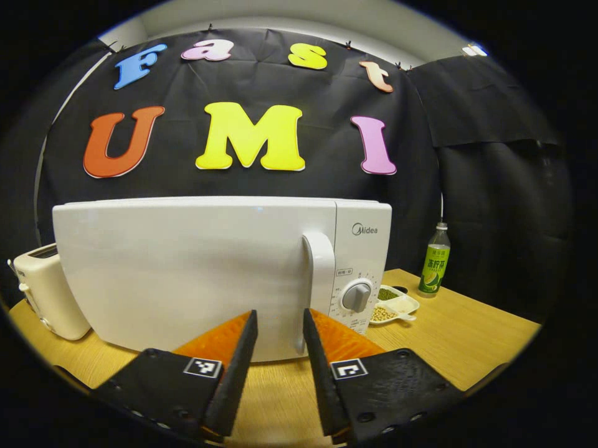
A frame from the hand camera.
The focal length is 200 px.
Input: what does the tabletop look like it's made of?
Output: It looks like light wood or a wood-grain laminate.
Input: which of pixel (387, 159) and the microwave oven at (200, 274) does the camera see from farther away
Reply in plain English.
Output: That would be pixel (387, 159).
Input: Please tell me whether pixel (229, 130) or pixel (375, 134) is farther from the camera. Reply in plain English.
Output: Pixel (375, 134), it's more distant.
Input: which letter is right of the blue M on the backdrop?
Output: The M is yellow, not blue; an I is right of it.
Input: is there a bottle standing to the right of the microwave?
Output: Yes, a bottle with a green label is standing over on the right.
